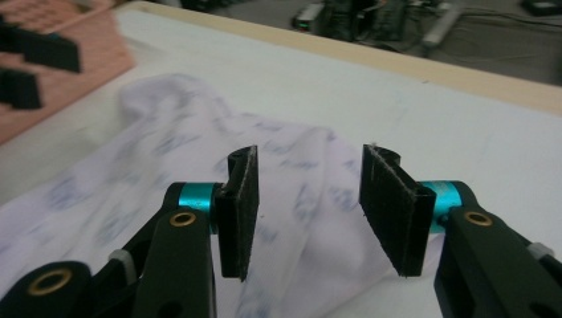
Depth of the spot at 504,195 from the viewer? It's roughly 201 millimeters from the lens.
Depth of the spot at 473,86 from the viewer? It's roughly 305 millimeters from the lens.
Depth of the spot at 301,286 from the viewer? It's roughly 179 millimeters from the lens.
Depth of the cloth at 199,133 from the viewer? It's roughly 292 millimeters from the lens.
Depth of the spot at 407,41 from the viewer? It's roughly 1552 millimeters from the lens.
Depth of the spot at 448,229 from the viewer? It's roughly 70 millimeters from the lens.
